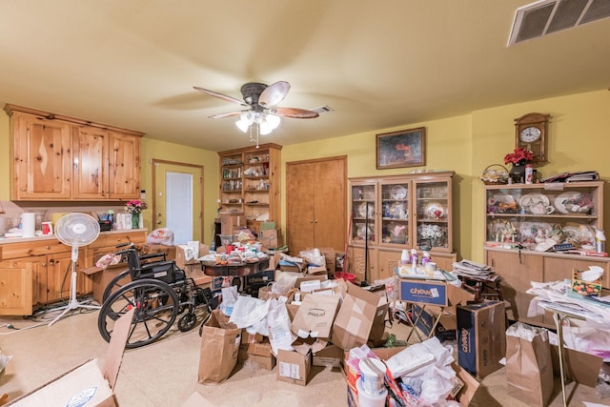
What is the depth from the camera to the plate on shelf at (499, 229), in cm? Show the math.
Opposite edges: (486, 230), (516, 230)
True size across the view ~ 35.4 cm
Size in the image = 516 - 486 = 30 px
Focal length ~ 260 px
Distance from the camera = focal length * true size / size in the image = 260 * 35.4 / 30 = 306.8 cm
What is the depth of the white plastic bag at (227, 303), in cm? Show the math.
Opposite edges: (231, 286), (227, 316)
True size across the view ~ 28.5 cm
Size in the image = sqrt((231 - 227)**2 + (316 - 286)**2) = 30 px
Distance from the camera = focal length * true size / size in the image = 260 * 28.5 / 30 = 247.0 cm
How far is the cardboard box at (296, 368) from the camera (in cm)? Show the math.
Opposite edges: (294, 351), (294, 384)
True size across the view ~ 24.3 cm
Size in the image = 384 - 351 = 33 px
Distance from the camera = focal length * true size / size in the image = 260 * 24.3 / 33 = 191.5 cm
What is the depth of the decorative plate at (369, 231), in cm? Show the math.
Opposite edges: (355, 232), (374, 232)
True size across the view ~ 30.8 cm
Size in the image = 374 - 355 = 19 px
Distance from the camera = focal length * true size / size in the image = 260 * 30.8 / 19 = 421.5 cm
